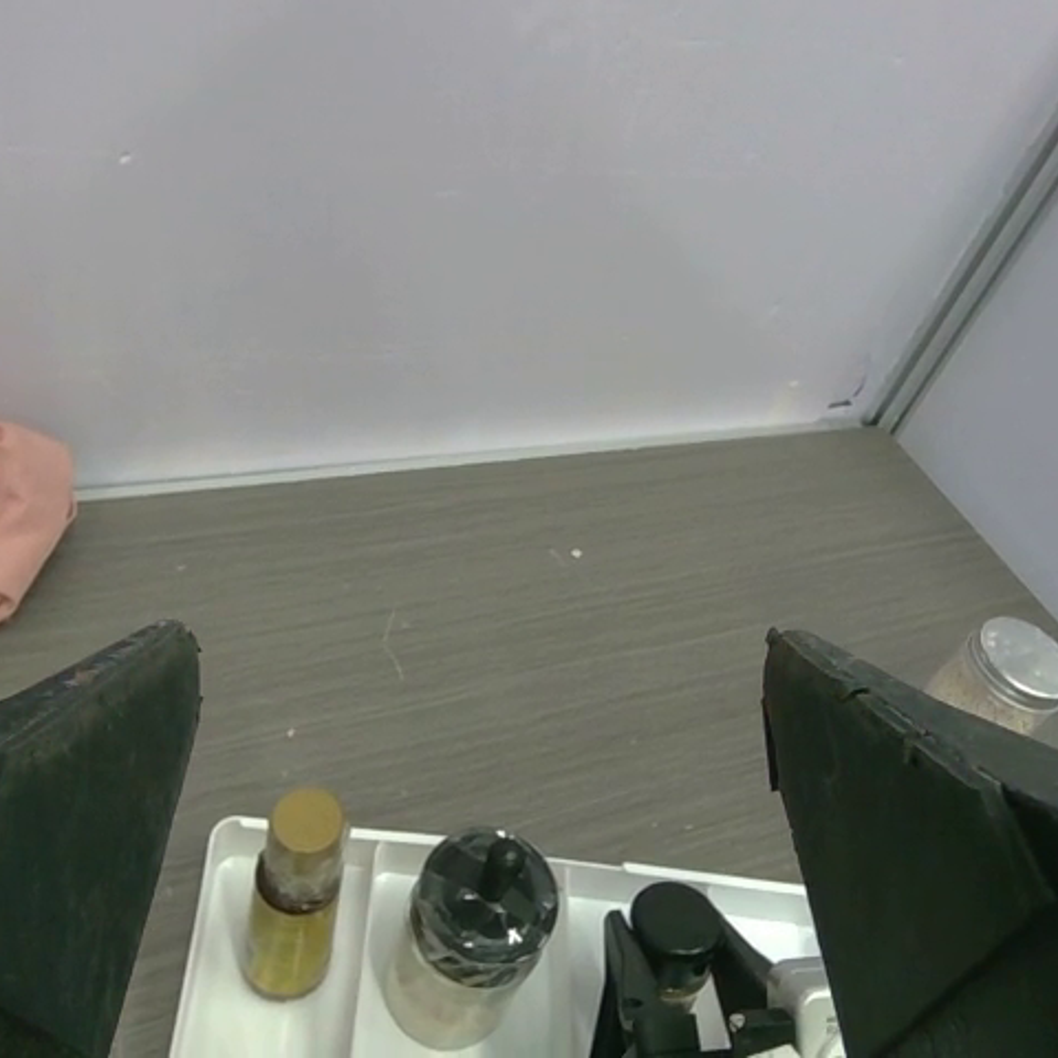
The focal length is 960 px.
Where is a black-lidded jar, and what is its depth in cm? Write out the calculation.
Pixel: (486, 898)
Edges: (411, 911), (531, 971)
Span in pixels = √((531 − 411)² + (971 − 911)²) = 134 px
Physical span ≈ 5.7 cm
Depth = focal length × physical span ÷ span in pixels = 960 × 5.7 ÷ 134 = 40.8 cm
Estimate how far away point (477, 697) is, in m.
0.612
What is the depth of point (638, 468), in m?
0.810
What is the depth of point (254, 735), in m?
0.560
